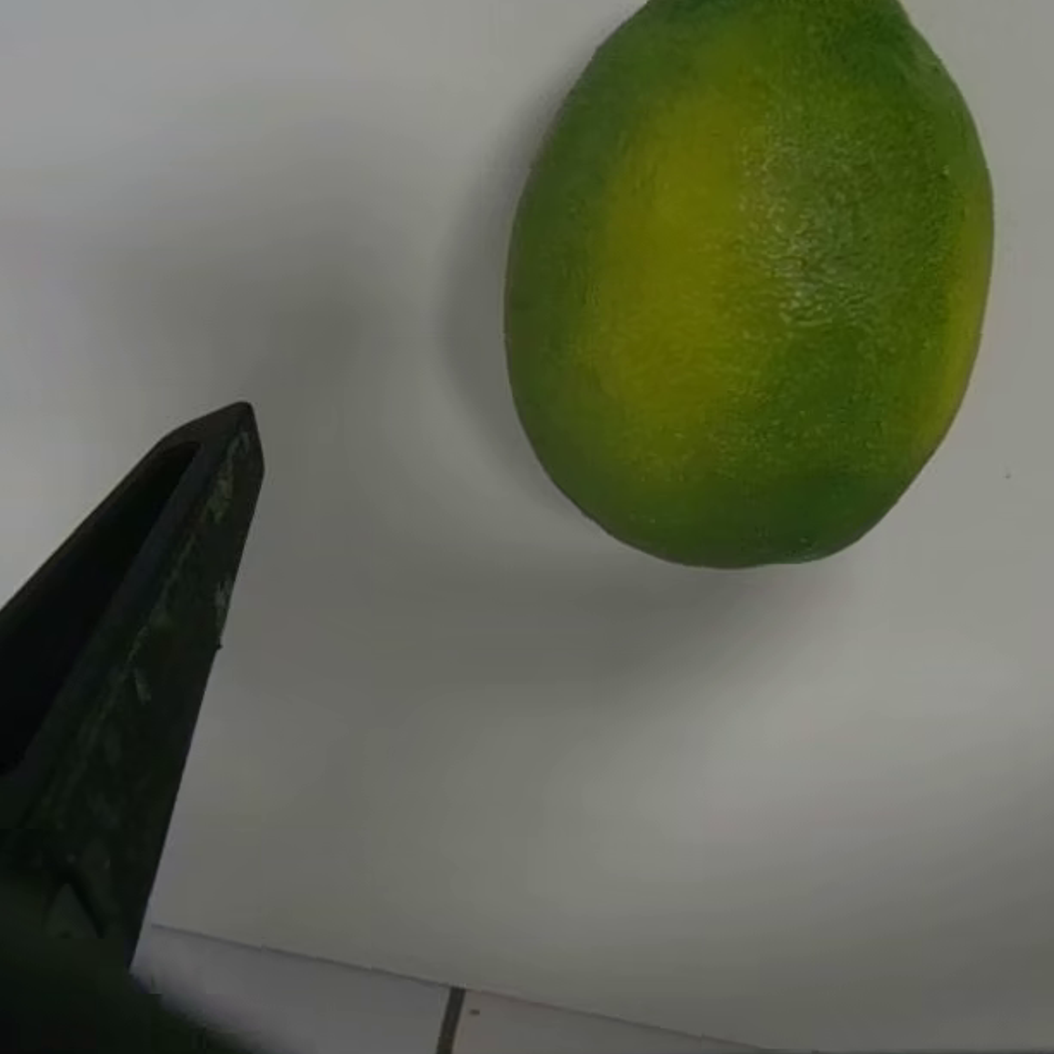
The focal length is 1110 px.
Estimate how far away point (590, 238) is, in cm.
13.8
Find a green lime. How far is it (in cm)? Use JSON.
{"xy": [750, 250], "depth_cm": 12.9}
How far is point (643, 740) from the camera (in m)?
0.26
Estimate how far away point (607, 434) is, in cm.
14.6
